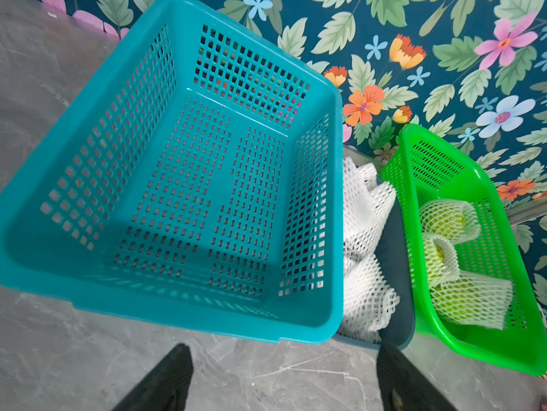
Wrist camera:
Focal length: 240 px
In gripper coordinates, how is the blue basket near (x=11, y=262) offset from the fingertips in cm? Digits only. Use signs: + is left and up and forward.
[+16.2, +0.3, +5.2]

Must the jaws be moved left so they line up with the dark tray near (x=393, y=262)? Yes or no?
No

What's the forward offset of the dark tray from the fingertips along the tool axis in cm? Digits only.
23.0

